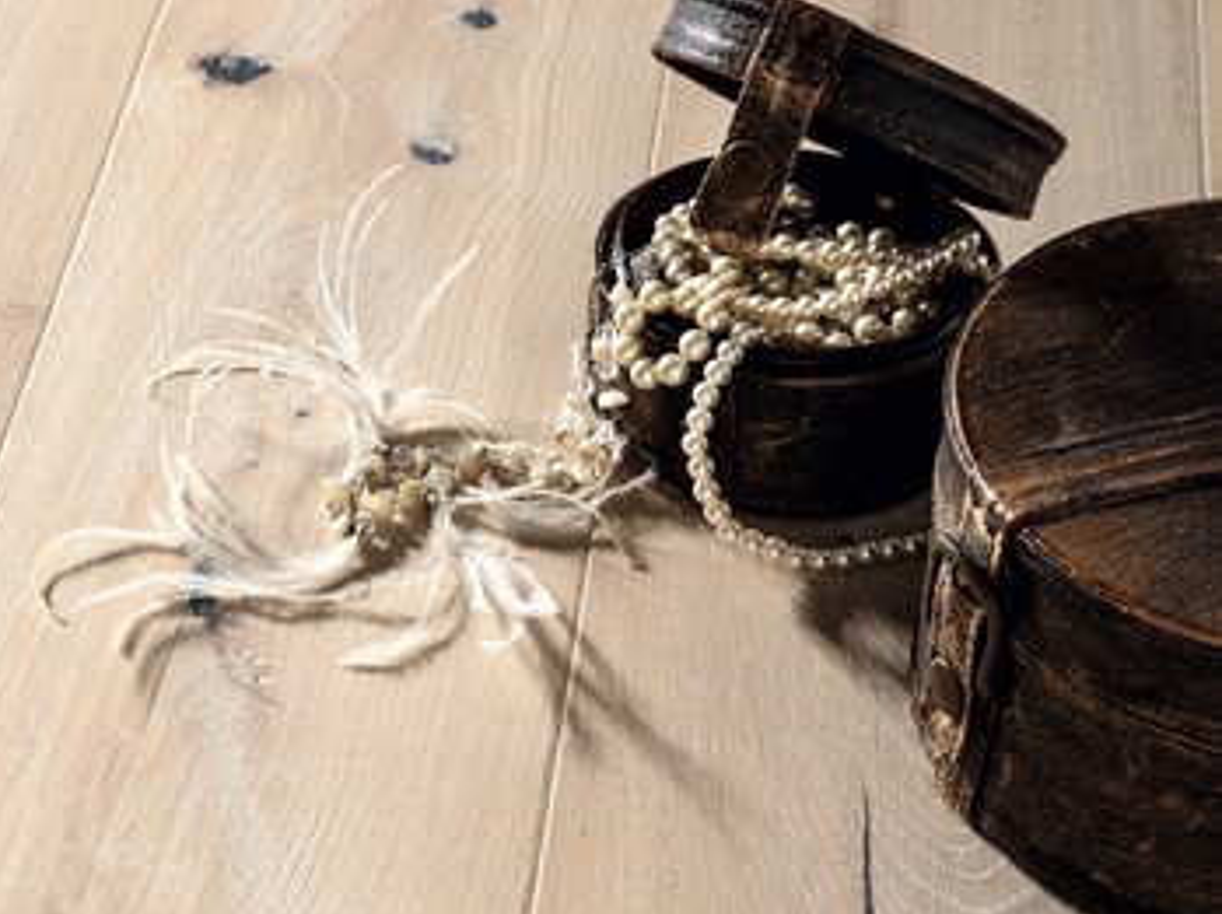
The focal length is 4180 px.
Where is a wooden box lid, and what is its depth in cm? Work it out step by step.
Pixel: (866, 92)
Edges: (677, 5), (1045, 173)
Size in the image = sqrt((1045 - 677)**2 + (173 - 5)**2) = 405 px
Actual size ~ 12.2 cm
Distance = focal length * actual size / size in the image = 4180 * 12.2 / 405 = 125.9 cm
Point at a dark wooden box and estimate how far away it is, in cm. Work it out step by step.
Pixel: (852, 173)
Edges: (796, 516), (838, 19)
Size in the image = sqrt((838 - 796)**2 + (516 - 19)**2) = 499 px
Actual size ~ 15.4 cm
Distance = focal length * actual size / size in the image = 4180 * 15.4 / 499 = 129.0 cm
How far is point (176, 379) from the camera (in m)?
1.43
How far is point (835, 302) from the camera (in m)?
1.28
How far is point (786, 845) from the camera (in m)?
1.27
